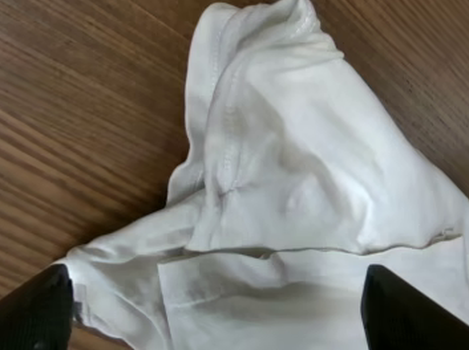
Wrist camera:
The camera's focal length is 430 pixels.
the cloth at column 310, row 199 sideways correction (centimeters; use signs: + is right): +4.3
